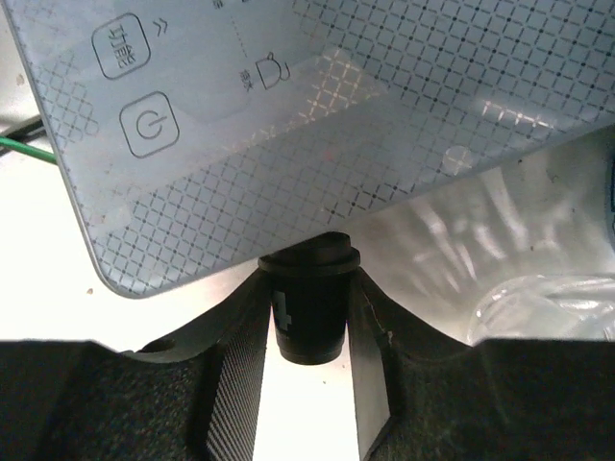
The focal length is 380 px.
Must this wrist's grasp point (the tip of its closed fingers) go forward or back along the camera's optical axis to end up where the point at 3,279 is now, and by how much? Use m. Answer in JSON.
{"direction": "forward", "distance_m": 0.025}

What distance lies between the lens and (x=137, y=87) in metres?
0.110

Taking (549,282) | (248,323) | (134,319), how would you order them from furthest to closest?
(134,319) > (549,282) > (248,323)

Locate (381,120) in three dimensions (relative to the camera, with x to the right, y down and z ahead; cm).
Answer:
(1.9, -3.0, 10.0)

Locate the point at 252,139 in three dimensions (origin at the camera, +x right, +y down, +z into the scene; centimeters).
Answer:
(-1.6, -2.6, 10.5)

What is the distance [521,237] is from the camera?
0.139m

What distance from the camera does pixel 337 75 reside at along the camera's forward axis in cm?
10.1

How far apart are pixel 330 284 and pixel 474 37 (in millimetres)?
82

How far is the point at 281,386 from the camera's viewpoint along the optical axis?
6.11 inches

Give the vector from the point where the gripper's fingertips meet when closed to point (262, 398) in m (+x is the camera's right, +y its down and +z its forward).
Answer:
(-0.014, 0.051, 0.008)

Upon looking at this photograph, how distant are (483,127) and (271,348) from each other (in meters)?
0.113

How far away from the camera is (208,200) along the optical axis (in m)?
0.108

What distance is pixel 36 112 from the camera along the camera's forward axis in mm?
168

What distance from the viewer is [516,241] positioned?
0.457ft

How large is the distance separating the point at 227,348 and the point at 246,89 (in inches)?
2.75

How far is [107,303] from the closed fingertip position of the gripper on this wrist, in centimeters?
8.7

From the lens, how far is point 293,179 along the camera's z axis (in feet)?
0.342

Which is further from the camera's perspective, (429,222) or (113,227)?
(429,222)

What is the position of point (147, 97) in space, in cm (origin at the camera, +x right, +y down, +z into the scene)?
(-4.8, -4.0, 11.0)

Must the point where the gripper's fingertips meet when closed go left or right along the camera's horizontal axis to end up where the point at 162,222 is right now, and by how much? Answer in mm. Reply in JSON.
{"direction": "left", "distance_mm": 38}

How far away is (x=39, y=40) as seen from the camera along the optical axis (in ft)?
0.374

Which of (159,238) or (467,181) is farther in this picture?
(467,181)

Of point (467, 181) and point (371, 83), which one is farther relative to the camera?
point (467, 181)

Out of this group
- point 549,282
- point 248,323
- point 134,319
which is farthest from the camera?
point 134,319

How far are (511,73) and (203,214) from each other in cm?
9.0

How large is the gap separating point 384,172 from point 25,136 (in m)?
0.162

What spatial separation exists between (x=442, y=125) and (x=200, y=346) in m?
0.079
